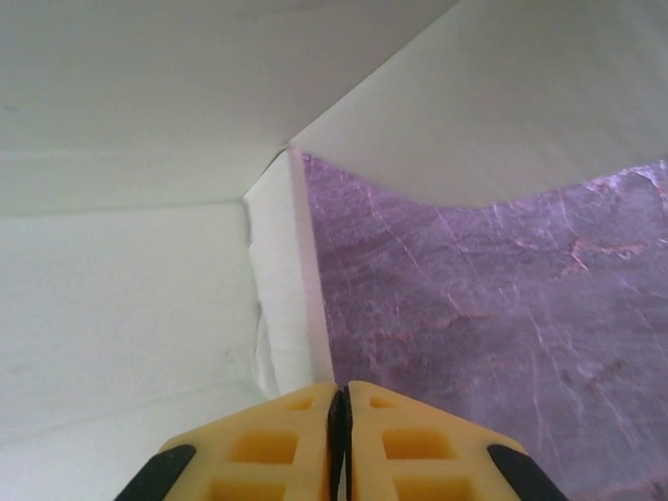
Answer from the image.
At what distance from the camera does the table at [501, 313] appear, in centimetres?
13.3

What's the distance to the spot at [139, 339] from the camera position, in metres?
0.116

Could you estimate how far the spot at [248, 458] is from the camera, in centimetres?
6.9

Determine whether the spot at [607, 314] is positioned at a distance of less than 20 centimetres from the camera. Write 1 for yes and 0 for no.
1

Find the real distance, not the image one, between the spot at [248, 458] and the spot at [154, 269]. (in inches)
2.8

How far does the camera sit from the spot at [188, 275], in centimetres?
12.4

